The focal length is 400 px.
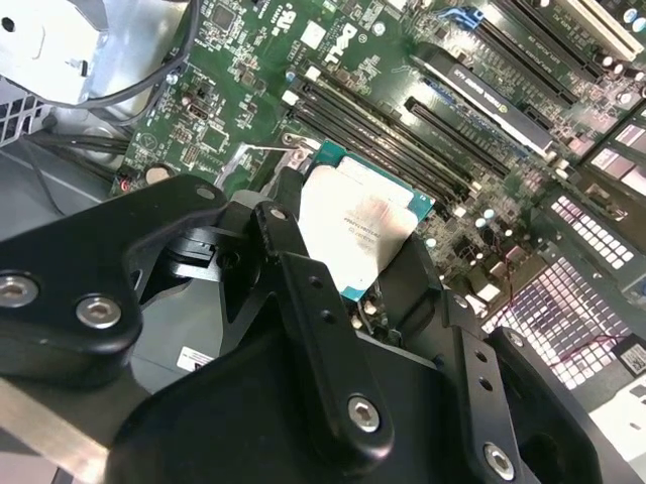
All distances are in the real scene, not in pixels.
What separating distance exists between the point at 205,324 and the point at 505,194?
245mm

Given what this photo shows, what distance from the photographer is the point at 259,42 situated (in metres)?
0.258

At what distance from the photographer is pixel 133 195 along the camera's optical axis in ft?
0.295

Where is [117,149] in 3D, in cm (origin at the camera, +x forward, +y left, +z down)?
(30.5, 15.7, -6.9)

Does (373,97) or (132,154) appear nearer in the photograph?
(373,97)

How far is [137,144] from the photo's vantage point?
0.962 ft

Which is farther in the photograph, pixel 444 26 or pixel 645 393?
pixel 444 26

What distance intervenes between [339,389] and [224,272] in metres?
0.056

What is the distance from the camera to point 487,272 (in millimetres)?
329

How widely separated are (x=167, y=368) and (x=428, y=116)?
9.18 inches

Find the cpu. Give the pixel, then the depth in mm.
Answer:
(353, 227), 142 mm

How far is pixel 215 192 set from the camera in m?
0.108

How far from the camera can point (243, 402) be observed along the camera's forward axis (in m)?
0.063

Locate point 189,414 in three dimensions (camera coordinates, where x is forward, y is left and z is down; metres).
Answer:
(0.058, 0.019, 0.026)

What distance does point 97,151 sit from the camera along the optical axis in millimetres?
305

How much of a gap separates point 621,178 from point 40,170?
0.411m

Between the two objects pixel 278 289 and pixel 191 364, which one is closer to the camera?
pixel 278 289

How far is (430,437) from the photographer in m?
0.072
